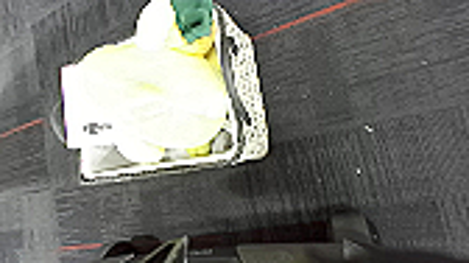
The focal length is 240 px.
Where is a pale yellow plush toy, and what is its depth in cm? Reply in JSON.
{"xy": [152, 76], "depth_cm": 35.4}
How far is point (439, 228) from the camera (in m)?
0.426
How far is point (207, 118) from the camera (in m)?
0.377
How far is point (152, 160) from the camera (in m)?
0.442
